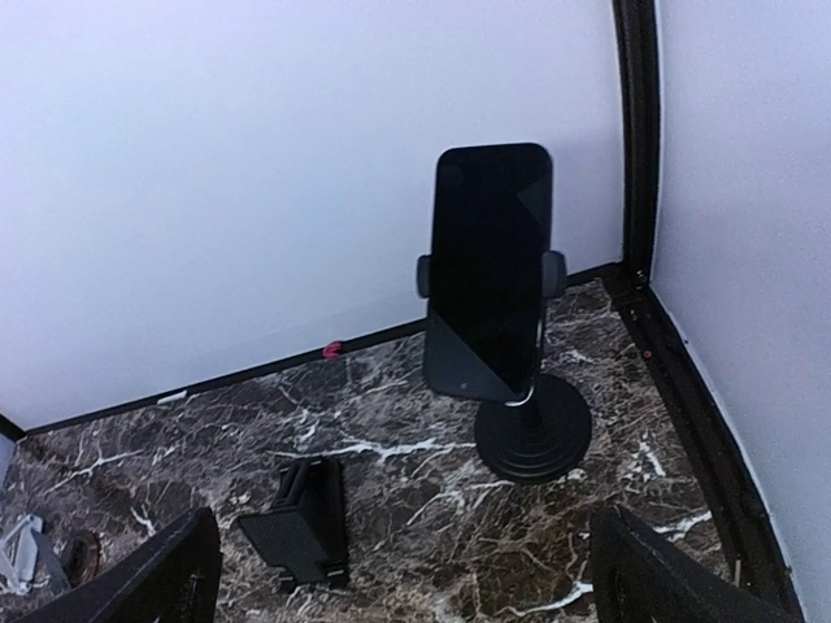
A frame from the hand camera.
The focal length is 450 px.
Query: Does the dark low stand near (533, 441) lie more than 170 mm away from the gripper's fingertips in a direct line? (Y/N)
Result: Y
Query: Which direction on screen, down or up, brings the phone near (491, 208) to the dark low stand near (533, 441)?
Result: down
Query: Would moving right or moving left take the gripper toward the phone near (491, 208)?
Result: right
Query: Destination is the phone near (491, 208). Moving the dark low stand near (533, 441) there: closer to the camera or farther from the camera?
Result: closer
